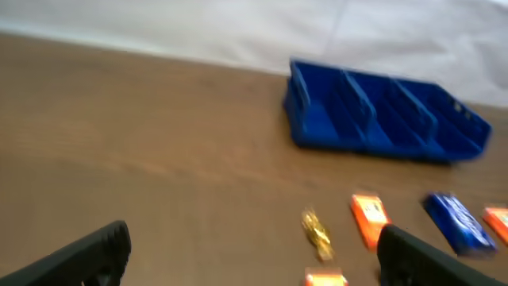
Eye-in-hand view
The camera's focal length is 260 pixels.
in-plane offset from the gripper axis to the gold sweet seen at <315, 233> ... 0.063m right, 0.132m down
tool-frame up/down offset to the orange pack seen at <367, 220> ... 0.138m down
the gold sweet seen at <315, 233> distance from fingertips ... 0.199m
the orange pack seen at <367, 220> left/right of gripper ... right
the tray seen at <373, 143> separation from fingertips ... 0.338m
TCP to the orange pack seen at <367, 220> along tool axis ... 0.163m
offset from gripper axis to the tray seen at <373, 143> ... 0.166m right, 0.094m down
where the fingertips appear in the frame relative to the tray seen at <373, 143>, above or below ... below
